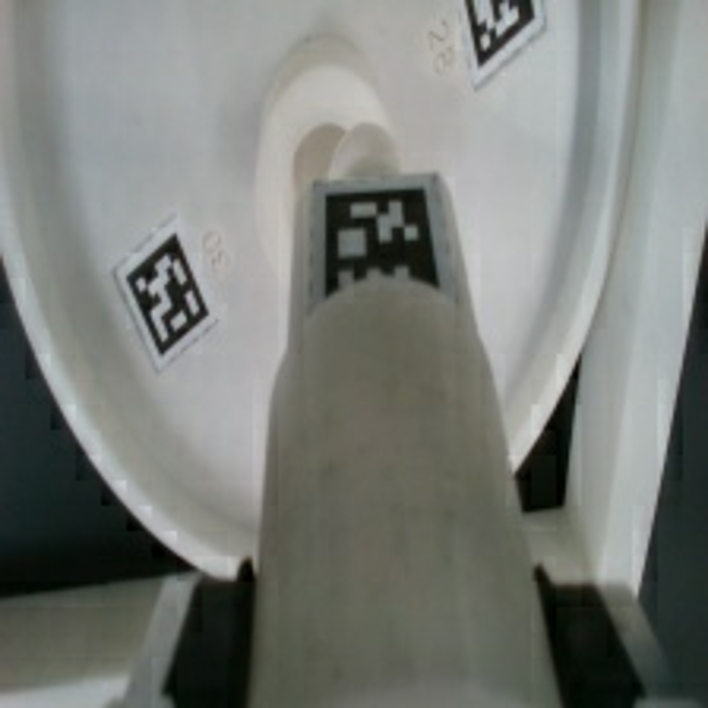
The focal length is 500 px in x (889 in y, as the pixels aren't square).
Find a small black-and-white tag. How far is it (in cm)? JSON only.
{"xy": [162, 292], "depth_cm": 17.4}
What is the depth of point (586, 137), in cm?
17.3
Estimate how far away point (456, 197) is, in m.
0.176
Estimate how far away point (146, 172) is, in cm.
16.2
